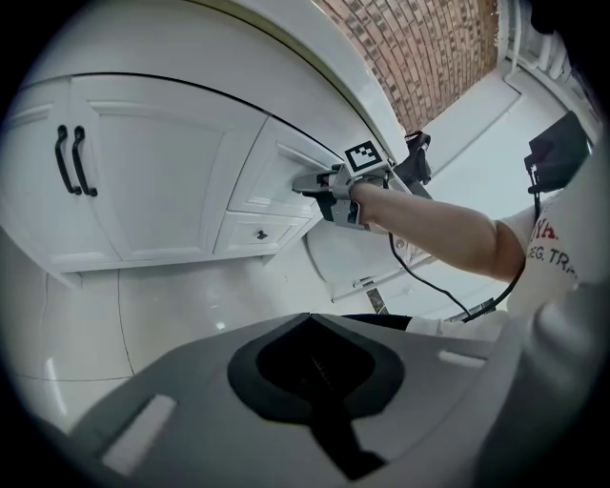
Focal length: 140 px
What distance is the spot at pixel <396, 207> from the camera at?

0.205 m.

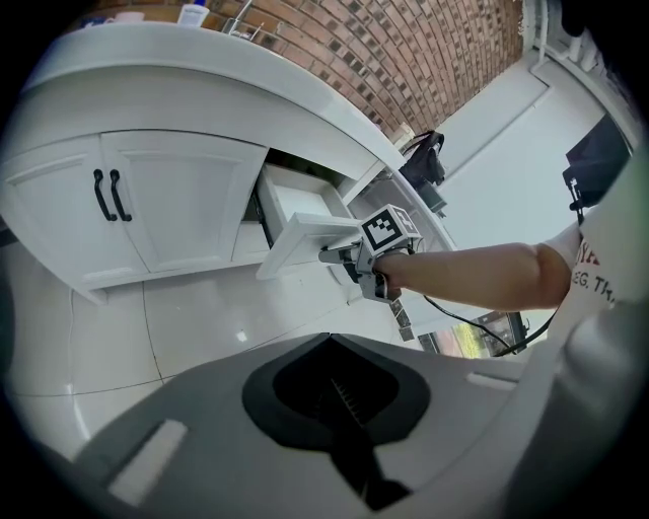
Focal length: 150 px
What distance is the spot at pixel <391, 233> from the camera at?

0.222 m.

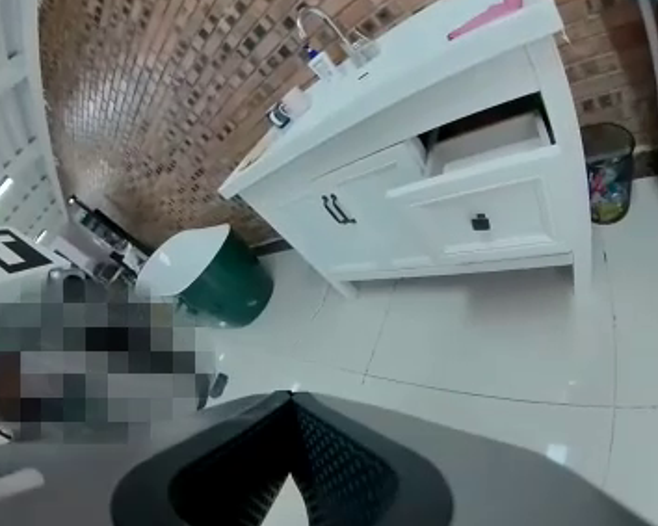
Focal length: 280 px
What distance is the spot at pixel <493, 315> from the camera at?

0.898 m.

